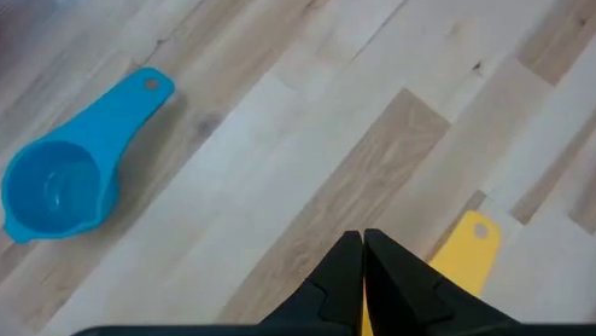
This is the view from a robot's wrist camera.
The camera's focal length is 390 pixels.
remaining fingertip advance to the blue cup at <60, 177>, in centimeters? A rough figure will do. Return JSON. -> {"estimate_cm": 16}
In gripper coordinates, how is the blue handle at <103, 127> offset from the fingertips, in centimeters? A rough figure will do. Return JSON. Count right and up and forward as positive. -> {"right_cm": -16, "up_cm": 0, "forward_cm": 16}
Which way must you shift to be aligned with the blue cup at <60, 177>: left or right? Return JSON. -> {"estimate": "left"}
